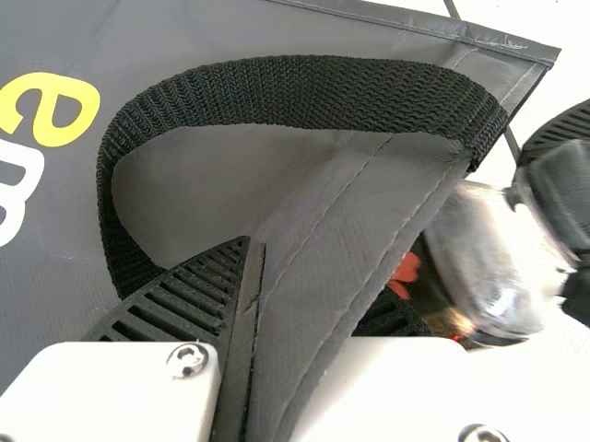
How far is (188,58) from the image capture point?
288 mm

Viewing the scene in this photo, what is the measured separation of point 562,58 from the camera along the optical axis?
55.2 cm

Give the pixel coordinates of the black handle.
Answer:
(304, 87)

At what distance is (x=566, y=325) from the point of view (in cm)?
43.4

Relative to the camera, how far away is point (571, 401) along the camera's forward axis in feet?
1.339

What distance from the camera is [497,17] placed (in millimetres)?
530

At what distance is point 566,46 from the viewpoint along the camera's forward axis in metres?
0.561

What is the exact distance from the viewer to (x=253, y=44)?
12.51 inches

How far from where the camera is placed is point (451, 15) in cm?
50.5
